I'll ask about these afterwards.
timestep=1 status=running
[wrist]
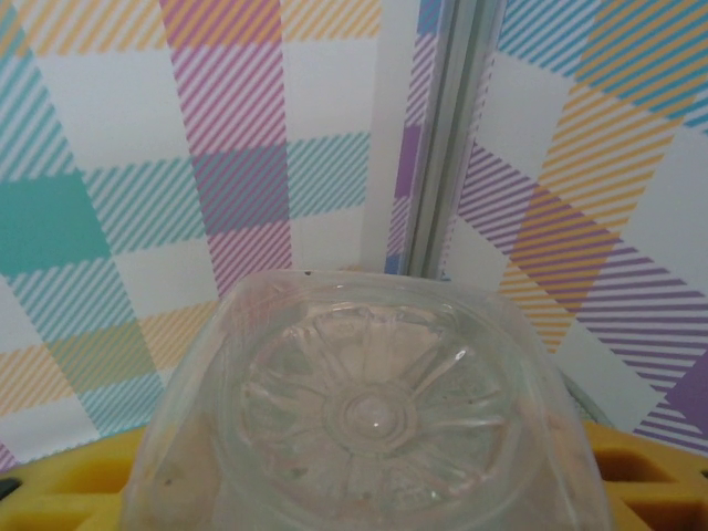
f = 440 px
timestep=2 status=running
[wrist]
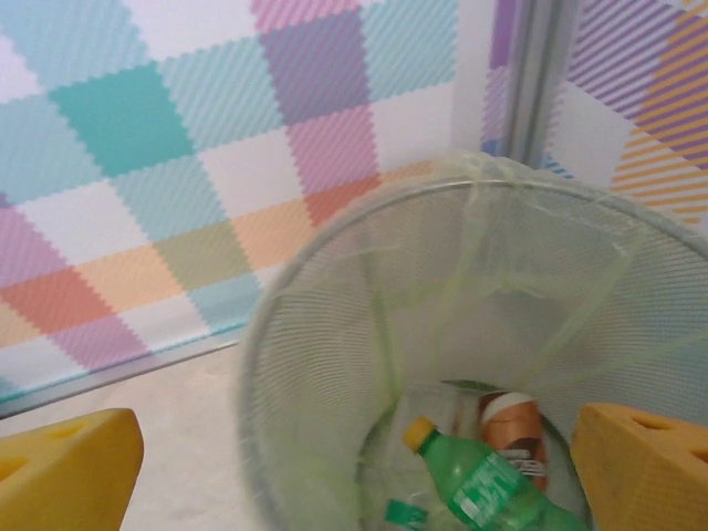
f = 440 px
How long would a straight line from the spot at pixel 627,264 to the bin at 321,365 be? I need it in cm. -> ~20.9 centimetres
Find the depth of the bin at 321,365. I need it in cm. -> ~30.9 centimetres
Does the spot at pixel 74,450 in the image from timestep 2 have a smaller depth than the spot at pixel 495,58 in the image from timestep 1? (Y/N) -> Y
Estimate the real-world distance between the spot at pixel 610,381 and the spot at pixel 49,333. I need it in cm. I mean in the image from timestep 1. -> ~52.2 centimetres
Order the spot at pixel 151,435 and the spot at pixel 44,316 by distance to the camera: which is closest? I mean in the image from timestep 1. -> the spot at pixel 151,435
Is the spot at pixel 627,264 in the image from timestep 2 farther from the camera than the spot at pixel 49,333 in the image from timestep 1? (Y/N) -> N
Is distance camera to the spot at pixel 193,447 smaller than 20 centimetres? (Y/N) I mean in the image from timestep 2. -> N
